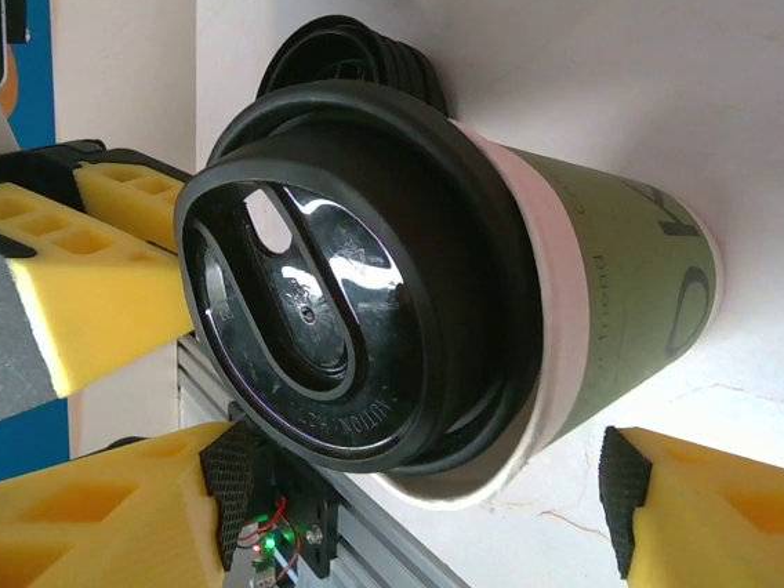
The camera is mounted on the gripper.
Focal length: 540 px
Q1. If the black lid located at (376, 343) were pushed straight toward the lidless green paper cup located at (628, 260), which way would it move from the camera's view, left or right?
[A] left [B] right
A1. [B]

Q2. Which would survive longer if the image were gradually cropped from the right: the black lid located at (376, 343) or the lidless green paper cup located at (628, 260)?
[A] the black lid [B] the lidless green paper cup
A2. [A]

